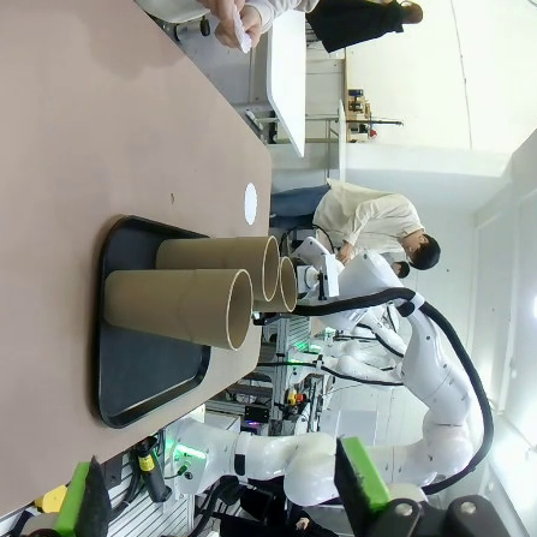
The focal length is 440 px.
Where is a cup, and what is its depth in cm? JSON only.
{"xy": [203, 306], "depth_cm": 42.6}
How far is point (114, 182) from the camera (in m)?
0.49
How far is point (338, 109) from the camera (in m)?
3.50
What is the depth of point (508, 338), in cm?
338.7
